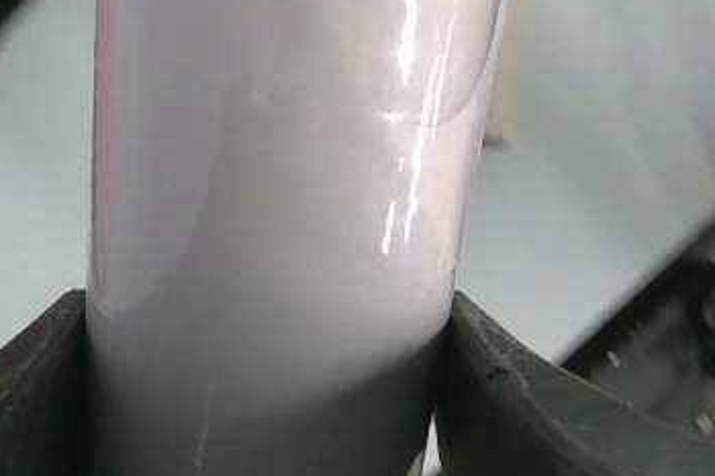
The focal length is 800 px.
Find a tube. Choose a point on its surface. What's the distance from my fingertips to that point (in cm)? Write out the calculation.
Where the fingertips would meet: pixel (270, 305), depth ~ 14.9 cm
Tube: pixel (274, 121), depth ~ 9.9 cm
Forward = object depth - fingertip depth = 9.9 - 14.9 = -5.0 cm
Right of the fingertips ~ 0.1 cm
Down from the fingertips ~ -2.9 cm
Straight-line distance = sqrt(forward**2 + right**2 + down**2) = sqrt((-5.0)**2 + 0.1**2 + (-2.9)**2) = 5.8 cm
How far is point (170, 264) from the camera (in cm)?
10.8
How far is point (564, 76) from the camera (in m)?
0.445
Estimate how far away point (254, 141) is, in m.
0.100
